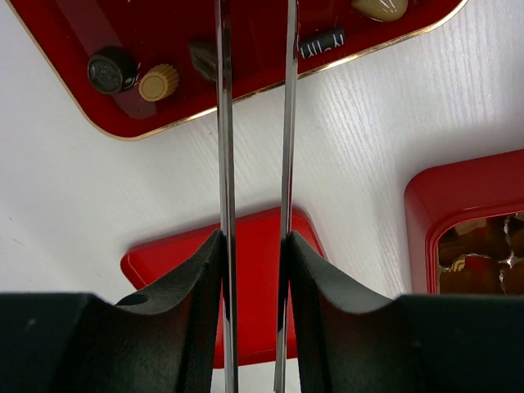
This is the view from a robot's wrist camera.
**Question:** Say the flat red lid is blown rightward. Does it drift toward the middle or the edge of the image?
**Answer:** the middle

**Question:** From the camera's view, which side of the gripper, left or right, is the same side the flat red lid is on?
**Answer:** left

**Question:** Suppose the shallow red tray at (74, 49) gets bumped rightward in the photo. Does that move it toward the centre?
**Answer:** yes

